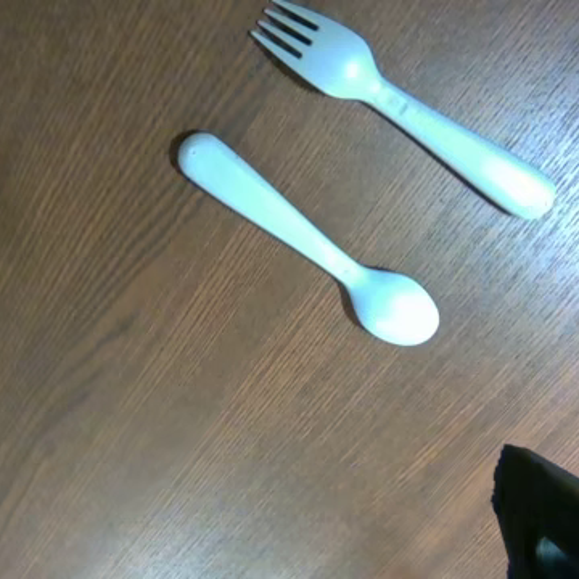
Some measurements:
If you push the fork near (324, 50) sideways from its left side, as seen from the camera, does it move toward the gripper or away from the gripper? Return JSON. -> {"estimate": "away from the gripper"}
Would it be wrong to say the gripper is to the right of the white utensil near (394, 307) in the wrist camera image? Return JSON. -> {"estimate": "yes"}
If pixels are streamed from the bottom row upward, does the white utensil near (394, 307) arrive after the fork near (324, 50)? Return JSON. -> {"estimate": "no"}
